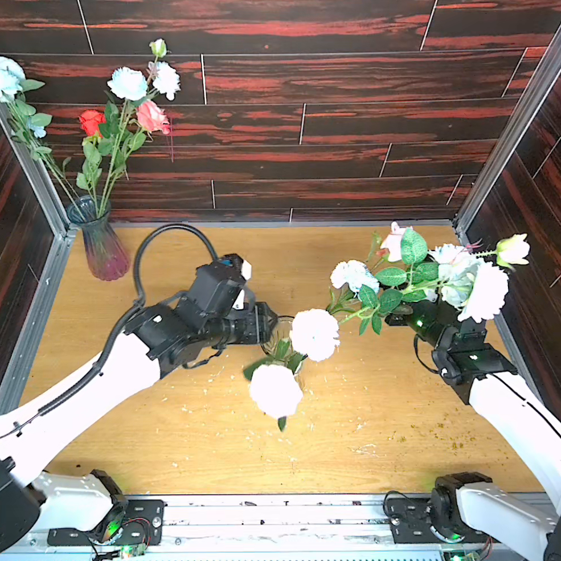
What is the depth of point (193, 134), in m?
1.012
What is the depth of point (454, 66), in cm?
88.9
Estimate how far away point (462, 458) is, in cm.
82.6
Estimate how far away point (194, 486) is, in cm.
79.9
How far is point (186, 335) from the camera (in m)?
0.521
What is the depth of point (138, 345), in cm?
50.3
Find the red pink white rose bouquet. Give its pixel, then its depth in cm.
(132, 111), 85.8 cm
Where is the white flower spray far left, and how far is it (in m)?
(2, 79), 0.807 m
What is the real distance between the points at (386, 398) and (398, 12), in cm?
78.3
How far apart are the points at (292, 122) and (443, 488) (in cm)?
79.1
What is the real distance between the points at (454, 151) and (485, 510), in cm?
82.0
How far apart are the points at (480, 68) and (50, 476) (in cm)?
108.9
